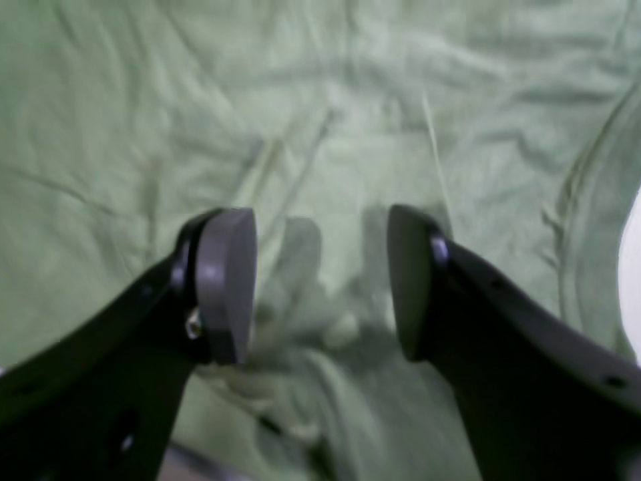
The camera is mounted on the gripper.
Comparing the surface at <342, 75> and the surface at <509, 411>, the smaller distance from the camera belongs to the surface at <509, 411>.
Along the camera's viewing axis, the surface at <22, 103> is 7.8 inches out.
Looking through the camera, the surface at <590, 312> is about 7.4 inches away.
